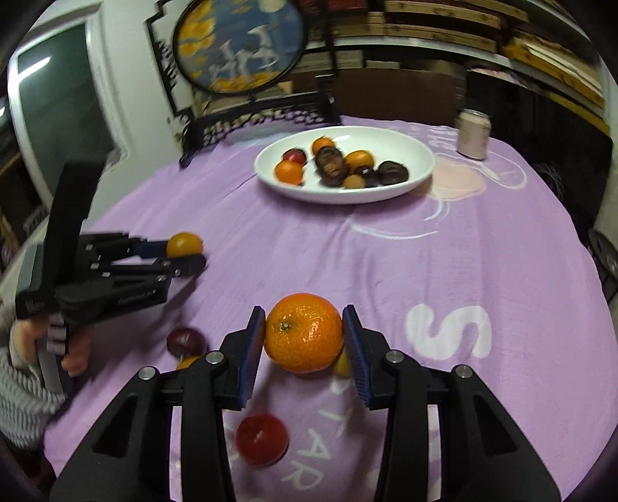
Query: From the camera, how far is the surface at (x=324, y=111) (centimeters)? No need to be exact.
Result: 48 centimetres
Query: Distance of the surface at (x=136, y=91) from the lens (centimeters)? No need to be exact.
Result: 85 centimetres
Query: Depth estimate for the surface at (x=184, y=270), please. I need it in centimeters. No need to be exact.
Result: 19 centimetres
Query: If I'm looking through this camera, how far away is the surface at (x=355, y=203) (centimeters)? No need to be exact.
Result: 27 centimetres
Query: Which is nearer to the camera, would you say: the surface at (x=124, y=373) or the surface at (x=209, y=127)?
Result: The surface at (x=124, y=373)
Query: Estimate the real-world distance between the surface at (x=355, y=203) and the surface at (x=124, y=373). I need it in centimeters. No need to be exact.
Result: 30 centimetres
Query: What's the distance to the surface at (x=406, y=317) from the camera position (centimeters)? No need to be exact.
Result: 16 centimetres
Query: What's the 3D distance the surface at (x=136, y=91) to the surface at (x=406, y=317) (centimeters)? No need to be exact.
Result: 158 centimetres
